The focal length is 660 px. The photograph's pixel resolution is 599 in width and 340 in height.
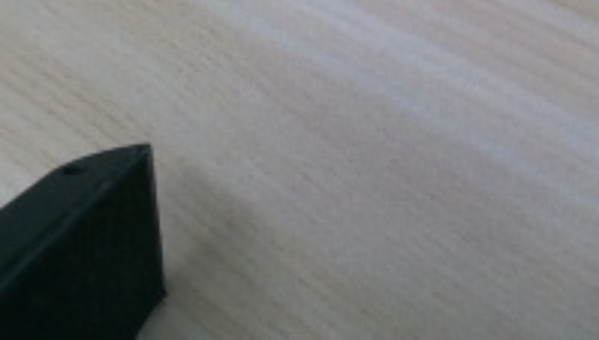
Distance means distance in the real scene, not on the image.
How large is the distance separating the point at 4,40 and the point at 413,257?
0.085 meters

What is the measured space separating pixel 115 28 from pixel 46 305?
0.073 metres

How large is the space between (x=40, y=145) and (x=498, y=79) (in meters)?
0.079

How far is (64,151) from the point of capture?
0.117m

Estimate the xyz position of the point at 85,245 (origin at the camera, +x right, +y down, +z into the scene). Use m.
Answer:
(-0.021, 0.007, 0.071)

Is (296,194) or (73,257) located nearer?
(73,257)

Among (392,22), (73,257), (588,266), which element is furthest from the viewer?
(392,22)

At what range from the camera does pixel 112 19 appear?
0.127 meters

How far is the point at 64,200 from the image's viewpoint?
7.1 cm

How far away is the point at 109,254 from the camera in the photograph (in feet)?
0.247

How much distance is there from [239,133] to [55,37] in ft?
0.136

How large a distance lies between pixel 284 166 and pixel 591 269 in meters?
0.051

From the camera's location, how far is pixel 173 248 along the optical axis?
0.352 feet

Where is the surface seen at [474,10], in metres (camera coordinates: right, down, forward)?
(0.033, -0.030, 0.118)

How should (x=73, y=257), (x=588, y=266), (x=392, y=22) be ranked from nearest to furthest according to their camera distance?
1. (x=73, y=257)
2. (x=588, y=266)
3. (x=392, y=22)

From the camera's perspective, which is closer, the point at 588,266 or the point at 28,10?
the point at 588,266

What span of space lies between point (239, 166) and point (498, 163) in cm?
4.3

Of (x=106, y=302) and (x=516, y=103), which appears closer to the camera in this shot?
(x=106, y=302)

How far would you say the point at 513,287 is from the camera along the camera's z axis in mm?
97

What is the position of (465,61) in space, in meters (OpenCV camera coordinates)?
(0.030, -0.019, 0.113)

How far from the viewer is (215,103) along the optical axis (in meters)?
0.117

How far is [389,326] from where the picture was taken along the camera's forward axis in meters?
0.097

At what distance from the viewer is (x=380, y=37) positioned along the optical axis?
118 millimetres
